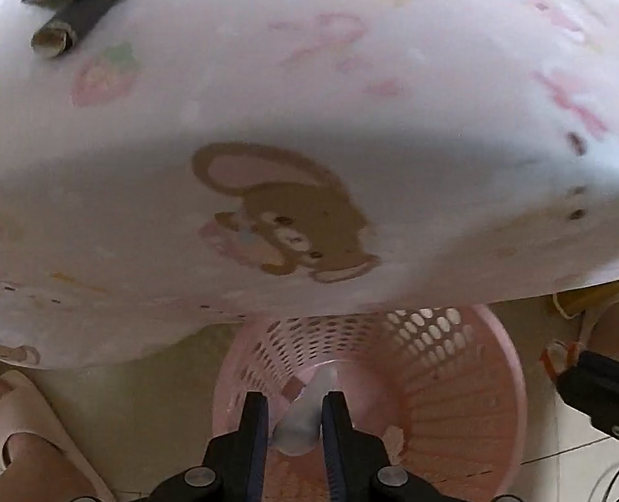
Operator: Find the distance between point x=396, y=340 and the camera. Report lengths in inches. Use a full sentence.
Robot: Relative to the camera, point x=396, y=340 sits at a depth of 15.8 inches.
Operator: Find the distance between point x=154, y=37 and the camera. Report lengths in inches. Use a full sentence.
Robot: Relative to the camera, point x=154, y=37 sits at a depth of 3.8 inches.
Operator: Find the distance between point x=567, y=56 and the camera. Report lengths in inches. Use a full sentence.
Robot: Relative to the camera, point x=567, y=56 sits at a depth of 4.5 inches.
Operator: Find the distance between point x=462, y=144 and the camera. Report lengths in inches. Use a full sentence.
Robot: Relative to the camera, point x=462, y=144 sits at a depth of 3.4 inches.
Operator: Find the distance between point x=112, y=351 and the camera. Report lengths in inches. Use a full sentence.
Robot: Relative to the camera, point x=112, y=351 sits at a depth of 11.1 inches.
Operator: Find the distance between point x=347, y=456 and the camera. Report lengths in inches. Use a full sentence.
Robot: Relative to the camera, point x=347, y=456 sits at a depth of 3.3 inches.
